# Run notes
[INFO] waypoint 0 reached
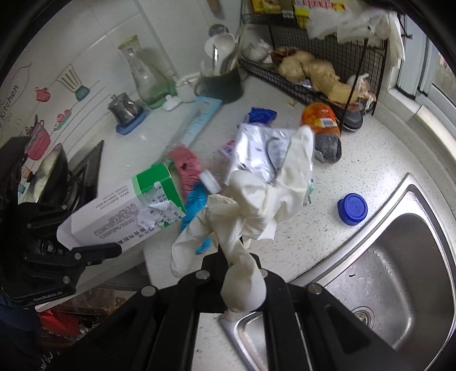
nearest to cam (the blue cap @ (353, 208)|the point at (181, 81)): the blue cap @ (353, 208)
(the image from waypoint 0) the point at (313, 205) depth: 22.5 cm
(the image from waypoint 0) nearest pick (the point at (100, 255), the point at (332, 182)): the point at (100, 255)
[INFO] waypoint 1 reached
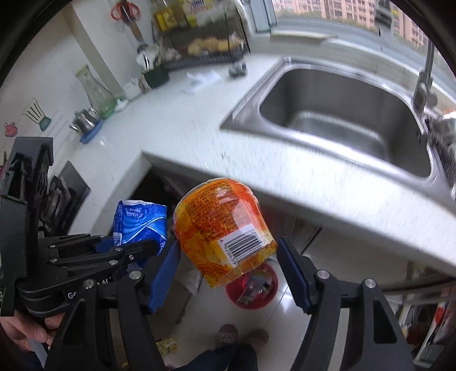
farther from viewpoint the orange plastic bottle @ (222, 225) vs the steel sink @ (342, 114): the steel sink
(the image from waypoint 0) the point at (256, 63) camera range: 36.0 cm
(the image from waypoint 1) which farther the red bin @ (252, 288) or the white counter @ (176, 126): the red bin
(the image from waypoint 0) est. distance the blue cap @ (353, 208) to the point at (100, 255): 29.1 cm
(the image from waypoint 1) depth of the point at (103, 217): 26.7 cm
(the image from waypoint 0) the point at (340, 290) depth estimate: 29.9 cm
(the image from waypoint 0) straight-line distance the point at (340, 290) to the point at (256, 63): 60.1 cm
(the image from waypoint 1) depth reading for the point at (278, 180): 20.9 cm
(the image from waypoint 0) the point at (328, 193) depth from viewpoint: 22.5 cm
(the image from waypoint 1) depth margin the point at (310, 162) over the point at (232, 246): 11.4 cm
